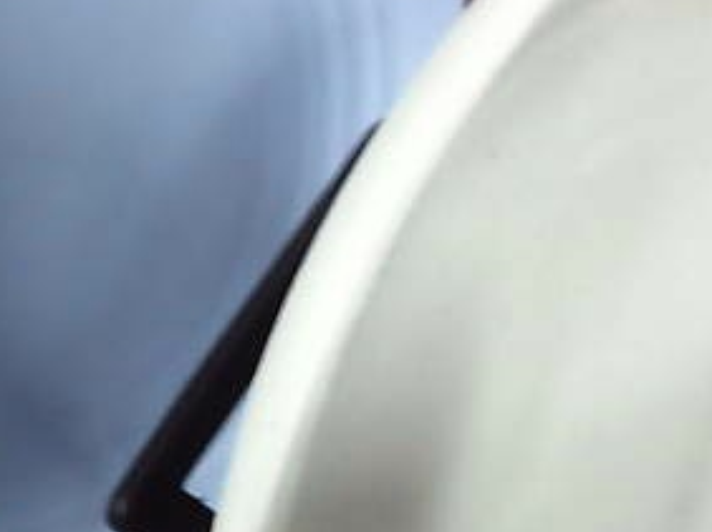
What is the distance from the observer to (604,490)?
0.160 metres

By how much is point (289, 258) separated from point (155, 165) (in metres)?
0.040

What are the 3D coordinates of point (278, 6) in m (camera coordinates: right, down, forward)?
(-0.017, -0.057, 0.257)

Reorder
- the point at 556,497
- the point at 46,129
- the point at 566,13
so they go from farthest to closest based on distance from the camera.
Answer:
the point at 46,129, the point at 556,497, the point at 566,13

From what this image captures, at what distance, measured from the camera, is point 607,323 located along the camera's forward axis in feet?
0.502

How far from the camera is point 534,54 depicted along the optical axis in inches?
5.10

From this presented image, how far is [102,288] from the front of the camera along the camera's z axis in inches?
10.01

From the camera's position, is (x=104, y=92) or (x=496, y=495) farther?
(x=104, y=92)

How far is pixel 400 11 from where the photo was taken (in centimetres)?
26.5

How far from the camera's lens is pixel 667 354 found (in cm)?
16.1

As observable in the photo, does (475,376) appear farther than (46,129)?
No

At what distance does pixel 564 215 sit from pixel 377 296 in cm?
2.9

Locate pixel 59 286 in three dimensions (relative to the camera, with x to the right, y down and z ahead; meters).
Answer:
(-0.065, 0.004, 0.248)

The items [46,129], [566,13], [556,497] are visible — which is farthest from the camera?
[46,129]

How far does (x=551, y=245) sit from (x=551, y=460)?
0.030m

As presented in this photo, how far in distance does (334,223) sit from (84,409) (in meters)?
0.173

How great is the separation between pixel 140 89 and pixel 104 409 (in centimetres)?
7.4

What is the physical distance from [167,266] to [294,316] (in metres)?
0.168

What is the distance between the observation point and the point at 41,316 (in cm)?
24.6

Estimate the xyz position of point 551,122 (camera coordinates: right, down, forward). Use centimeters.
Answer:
(2.2, -1.6, 13.6)

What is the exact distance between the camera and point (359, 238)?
9.7 centimetres

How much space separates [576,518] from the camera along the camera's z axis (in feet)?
0.519

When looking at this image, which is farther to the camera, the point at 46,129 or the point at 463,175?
the point at 46,129
